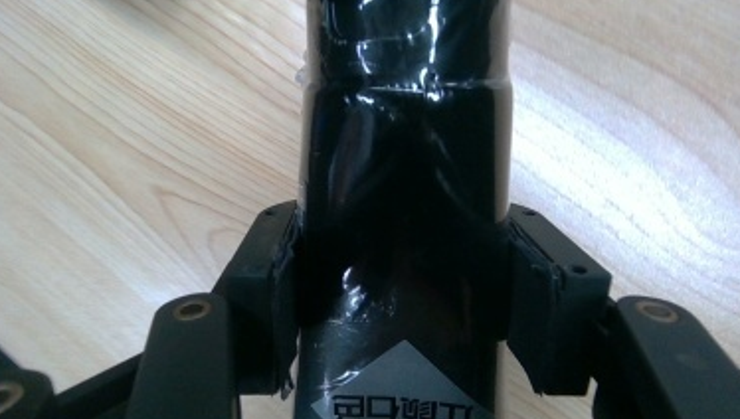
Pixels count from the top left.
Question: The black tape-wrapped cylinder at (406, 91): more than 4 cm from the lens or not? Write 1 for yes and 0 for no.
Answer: 1

